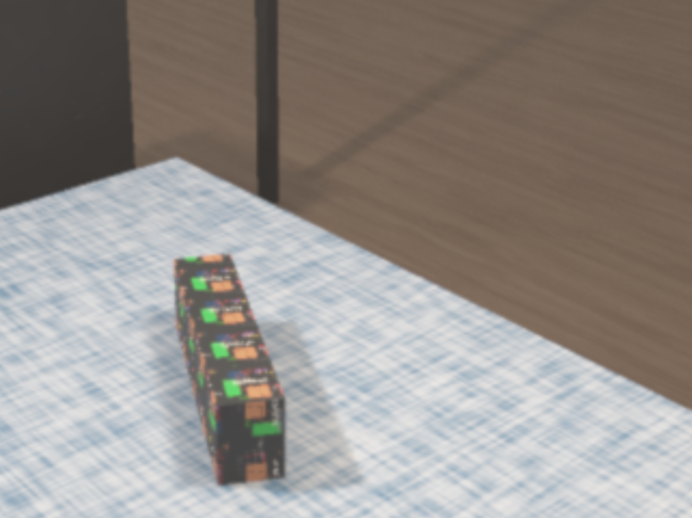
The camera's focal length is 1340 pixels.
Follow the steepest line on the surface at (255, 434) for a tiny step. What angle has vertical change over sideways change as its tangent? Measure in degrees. 90
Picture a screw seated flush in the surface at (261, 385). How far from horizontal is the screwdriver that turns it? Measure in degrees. 90
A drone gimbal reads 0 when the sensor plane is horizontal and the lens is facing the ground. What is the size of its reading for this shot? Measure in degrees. 64
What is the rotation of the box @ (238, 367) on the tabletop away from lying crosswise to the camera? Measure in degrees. 76
